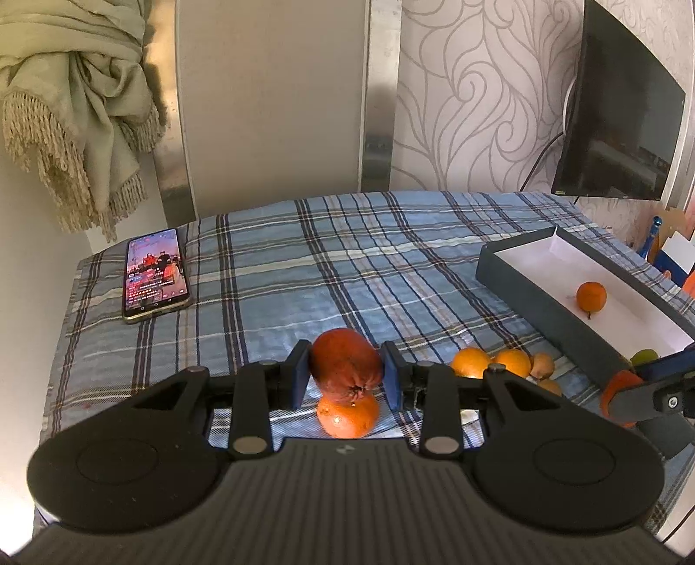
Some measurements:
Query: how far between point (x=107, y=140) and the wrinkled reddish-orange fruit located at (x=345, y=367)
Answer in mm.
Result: 389 mm
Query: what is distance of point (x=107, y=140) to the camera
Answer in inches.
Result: 11.5 in
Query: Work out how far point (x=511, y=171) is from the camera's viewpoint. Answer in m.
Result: 0.696 m
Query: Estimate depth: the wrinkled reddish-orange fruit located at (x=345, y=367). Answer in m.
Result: 0.132 m
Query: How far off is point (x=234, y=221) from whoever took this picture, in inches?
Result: 15.6 in
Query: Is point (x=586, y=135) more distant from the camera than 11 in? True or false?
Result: True
